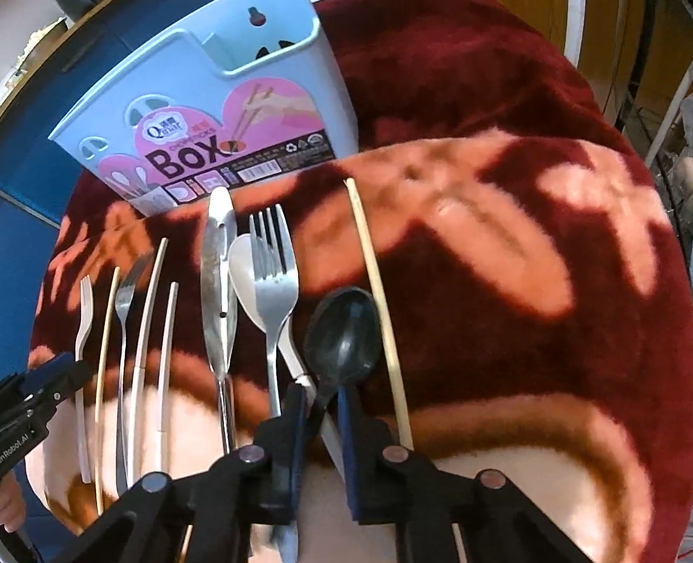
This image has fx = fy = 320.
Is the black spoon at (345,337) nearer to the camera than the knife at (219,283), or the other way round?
The black spoon
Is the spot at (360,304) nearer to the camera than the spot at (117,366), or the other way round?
The spot at (360,304)
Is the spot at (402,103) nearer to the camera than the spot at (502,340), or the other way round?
The spot at (502,340)
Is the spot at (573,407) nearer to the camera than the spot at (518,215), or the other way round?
The spot at (573,407)
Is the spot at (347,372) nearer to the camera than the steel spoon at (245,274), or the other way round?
The spot at (347,372)
